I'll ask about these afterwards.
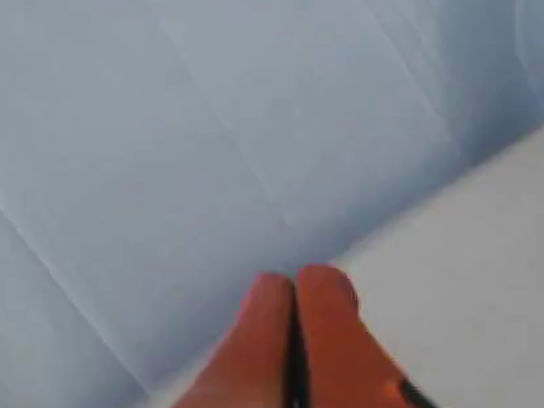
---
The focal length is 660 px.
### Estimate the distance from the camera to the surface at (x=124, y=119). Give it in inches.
26.4 inches from the camera.

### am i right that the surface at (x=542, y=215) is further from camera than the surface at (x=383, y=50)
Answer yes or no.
No.

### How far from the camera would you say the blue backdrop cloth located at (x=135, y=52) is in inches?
It's 25.7 inches away.

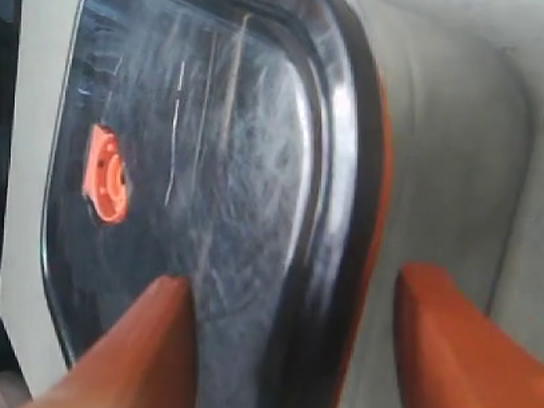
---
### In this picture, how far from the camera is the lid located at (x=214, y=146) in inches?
I'd estimate 6.1 inches.

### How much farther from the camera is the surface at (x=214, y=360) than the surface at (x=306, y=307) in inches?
Roughly 1.0 inches farther from the camera.

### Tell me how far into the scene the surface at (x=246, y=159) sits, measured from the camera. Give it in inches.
Maybe 5.5 inches.

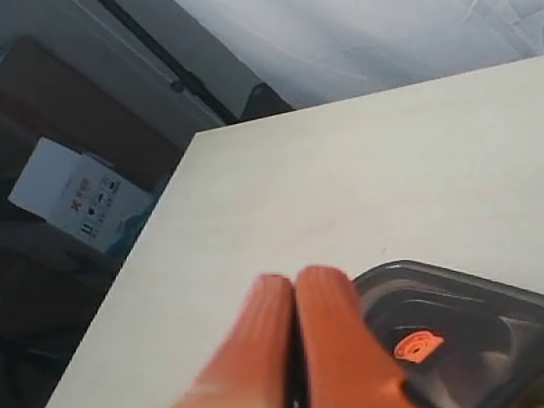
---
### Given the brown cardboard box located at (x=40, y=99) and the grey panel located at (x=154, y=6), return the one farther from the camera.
I think the brown cardboard box.

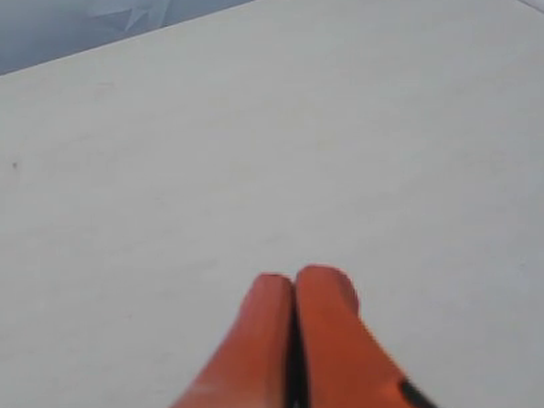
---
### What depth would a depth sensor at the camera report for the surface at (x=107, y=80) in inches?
Depth: 23.3 inches.

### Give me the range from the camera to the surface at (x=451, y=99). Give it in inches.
It's about 18.6 inches away.

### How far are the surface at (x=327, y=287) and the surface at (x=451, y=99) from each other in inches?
That's roughly 15.6 inches.

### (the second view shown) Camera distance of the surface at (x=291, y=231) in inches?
Approximately 4.9 inches.

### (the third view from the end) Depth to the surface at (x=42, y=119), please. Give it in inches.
It's 26.9 inches away.

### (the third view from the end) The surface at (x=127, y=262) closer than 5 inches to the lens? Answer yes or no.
No.

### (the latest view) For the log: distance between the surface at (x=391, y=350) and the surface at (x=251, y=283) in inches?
Best guess: 3.5 inches.

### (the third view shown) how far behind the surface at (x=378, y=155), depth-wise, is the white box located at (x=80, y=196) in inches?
About 37.4 inches.

